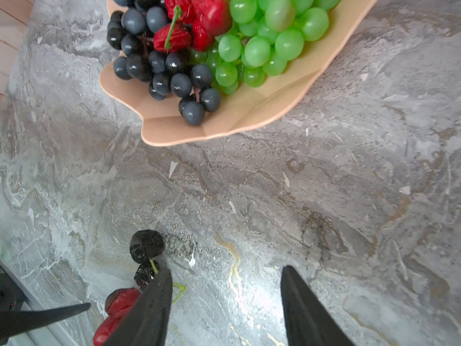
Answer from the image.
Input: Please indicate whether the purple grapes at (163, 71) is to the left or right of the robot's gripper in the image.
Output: left
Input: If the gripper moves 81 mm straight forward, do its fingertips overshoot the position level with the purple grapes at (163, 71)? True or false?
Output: False.
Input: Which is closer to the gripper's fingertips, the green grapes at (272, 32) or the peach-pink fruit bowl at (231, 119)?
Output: peach-pink fruit bowl
